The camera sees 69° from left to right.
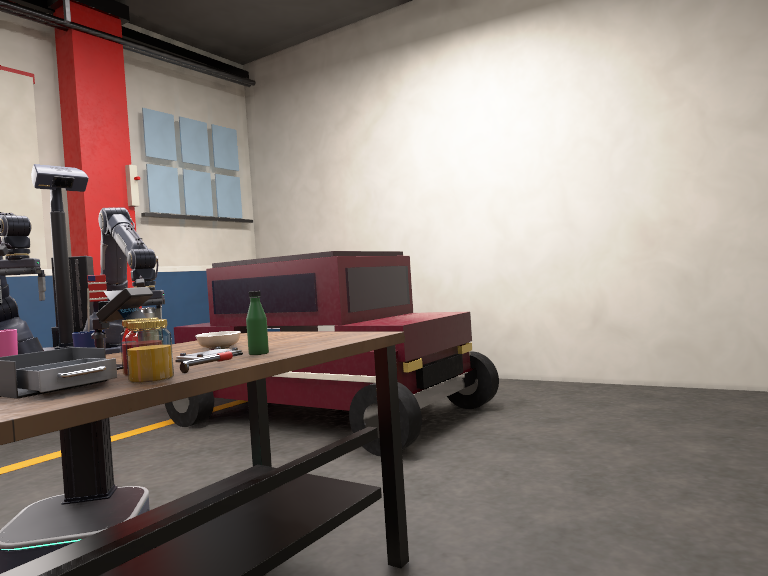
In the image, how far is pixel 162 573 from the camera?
1.522 meters

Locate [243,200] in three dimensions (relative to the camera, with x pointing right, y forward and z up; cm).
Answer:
(-182.9, 727.2, 113.9)

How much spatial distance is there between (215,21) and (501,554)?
19.834 feet

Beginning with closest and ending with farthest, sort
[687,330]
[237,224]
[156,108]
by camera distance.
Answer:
1. [687,330]
2. [156,108]
3. [237,224]

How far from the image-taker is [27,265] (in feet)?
5.637

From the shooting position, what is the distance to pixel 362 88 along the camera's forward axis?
6.338m

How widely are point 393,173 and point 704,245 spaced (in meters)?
3.120

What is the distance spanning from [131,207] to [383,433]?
4.468m

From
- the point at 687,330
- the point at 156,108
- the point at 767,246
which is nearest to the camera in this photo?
the point at 767,246

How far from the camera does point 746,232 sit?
4402 millimetres

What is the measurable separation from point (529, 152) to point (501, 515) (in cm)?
375.9

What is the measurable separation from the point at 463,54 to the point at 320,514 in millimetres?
5010

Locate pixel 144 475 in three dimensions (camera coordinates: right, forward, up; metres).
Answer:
(-1.429, 3.332, -1.118)

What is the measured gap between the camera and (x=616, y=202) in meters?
4.918

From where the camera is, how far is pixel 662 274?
15.571 feet

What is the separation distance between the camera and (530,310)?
539.5 cm

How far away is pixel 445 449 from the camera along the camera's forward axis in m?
3.455

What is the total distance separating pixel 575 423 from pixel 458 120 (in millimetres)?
3284

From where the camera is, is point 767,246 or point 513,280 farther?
point 513,280

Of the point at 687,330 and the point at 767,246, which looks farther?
the point at 687,330

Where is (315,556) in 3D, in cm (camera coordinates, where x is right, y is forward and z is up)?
(-27.2, 221.4, -106.4)

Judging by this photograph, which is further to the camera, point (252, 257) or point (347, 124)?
point (252, 257)

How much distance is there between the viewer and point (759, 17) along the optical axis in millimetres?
4285
